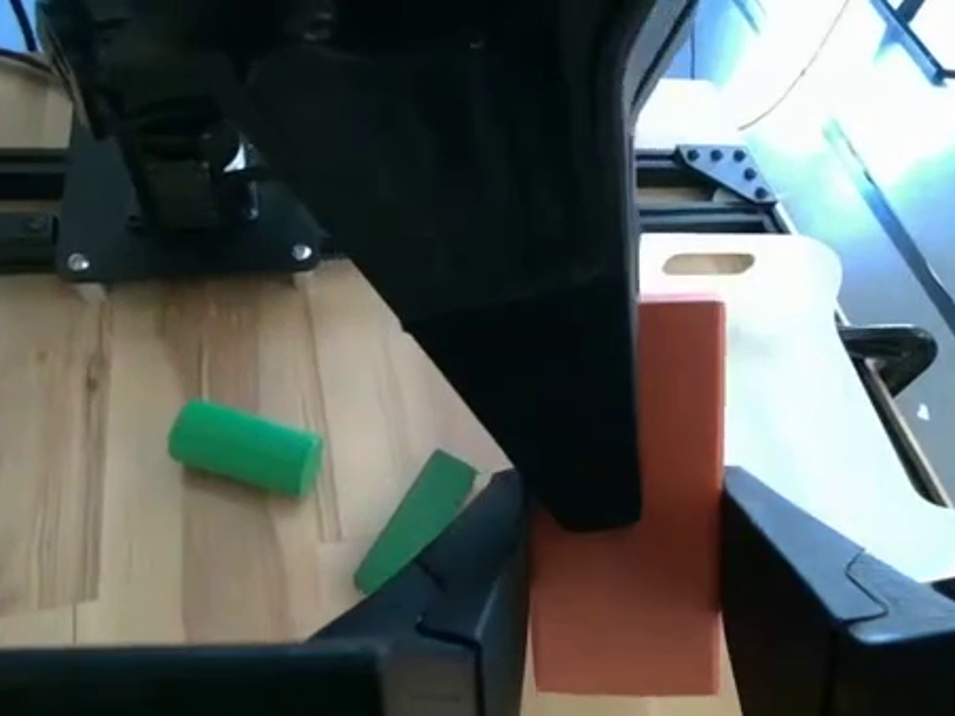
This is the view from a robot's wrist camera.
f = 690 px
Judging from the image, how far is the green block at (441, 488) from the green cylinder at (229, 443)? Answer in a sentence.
My estimate is 9.9 centimetres.
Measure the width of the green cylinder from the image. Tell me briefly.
About 3.0 centimetres.
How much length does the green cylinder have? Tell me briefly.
Looks like 6.7 centimetres.
